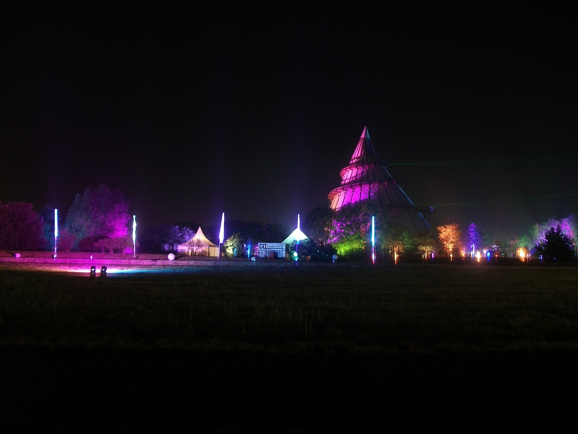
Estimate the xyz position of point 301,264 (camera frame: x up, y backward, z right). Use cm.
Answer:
(-349, -2600, 93)

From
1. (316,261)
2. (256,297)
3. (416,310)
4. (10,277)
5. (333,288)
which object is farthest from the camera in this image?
(316,261)

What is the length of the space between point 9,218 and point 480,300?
1779 inches

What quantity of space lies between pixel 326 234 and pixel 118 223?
25330mm

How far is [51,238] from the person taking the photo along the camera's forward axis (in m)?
41.9

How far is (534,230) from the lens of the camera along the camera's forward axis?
57906 millimetres

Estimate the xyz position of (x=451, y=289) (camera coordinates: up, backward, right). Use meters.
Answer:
(-2.37, -11.55, 5.30)

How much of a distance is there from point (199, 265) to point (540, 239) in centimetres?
5197

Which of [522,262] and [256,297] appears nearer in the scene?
[256,297]

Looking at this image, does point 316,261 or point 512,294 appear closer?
point 512,294

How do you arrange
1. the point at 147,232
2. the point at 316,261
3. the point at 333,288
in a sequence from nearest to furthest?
the point at 333,288 < the point at 316,261 < the point at 147,232

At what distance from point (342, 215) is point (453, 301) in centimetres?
3052

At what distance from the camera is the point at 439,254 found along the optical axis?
45.7m

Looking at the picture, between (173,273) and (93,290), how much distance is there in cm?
762

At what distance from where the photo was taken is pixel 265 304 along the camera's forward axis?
8.25 metres

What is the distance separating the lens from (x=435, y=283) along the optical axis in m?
13.6

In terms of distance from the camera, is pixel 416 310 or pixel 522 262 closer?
pixel 416 310

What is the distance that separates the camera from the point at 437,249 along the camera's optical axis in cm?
4562

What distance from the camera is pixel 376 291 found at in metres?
11.0

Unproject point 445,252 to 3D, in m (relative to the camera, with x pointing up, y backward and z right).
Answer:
(-4.67, -47.09, 20.82)

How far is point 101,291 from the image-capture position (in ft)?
33.3

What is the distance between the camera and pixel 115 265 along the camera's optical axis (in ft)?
81.9

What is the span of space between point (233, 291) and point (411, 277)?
9.62 metres
